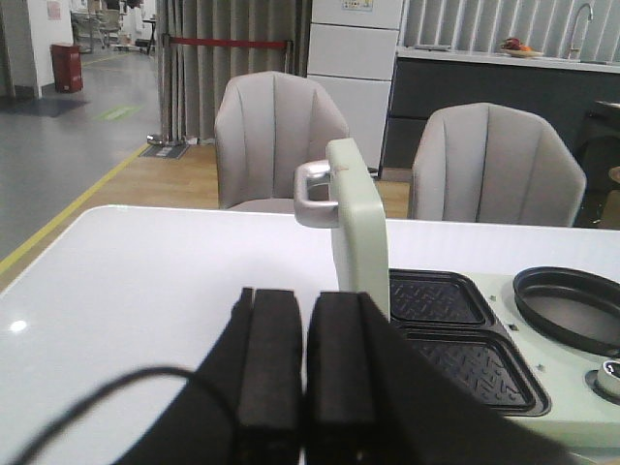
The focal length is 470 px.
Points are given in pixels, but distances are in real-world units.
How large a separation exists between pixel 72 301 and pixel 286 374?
0.624m

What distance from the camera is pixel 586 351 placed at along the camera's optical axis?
0.504 meters

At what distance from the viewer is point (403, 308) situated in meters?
0.566

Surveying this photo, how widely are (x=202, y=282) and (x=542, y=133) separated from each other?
1114 millimetres

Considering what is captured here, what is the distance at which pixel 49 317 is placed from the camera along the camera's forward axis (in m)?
0.589

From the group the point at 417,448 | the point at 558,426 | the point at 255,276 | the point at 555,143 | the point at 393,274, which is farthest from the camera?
the point at 555,143

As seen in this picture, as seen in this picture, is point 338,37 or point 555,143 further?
point 338,37

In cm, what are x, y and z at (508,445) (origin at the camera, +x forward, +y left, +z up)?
(6.5, -2.7, -3.2)

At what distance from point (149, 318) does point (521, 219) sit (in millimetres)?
1154

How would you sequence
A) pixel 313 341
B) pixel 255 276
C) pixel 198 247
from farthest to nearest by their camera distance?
pixel 198 247
pixel 255 276
pixel 313 341

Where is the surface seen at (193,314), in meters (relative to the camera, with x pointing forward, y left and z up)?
(0.616, 0.152, -0.134)

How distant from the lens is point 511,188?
55.24 inches

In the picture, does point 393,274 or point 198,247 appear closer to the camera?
point 393,274

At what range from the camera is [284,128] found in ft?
5.739

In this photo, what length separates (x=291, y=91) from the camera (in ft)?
5.703

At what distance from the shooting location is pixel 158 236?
2.641ft

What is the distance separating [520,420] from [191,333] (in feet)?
1.203

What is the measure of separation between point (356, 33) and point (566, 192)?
6.975 ft

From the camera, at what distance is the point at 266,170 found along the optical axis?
5.807 feet

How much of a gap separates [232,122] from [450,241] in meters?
0.980

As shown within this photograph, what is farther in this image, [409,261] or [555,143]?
[555,143]

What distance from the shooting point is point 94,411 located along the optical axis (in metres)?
0.461

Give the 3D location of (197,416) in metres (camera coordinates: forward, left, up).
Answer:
(0.071, 0.017, -0.031)
